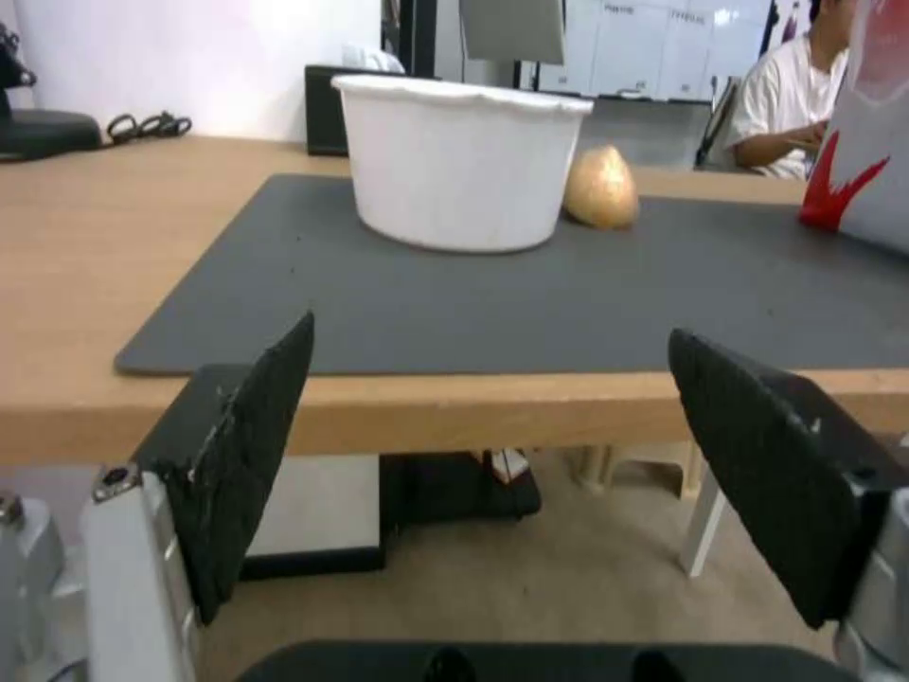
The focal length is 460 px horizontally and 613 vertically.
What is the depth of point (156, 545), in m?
0.07
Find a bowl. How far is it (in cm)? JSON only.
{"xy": [461, 166], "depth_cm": 34.3}
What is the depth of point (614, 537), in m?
1.27
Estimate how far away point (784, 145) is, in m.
1.77
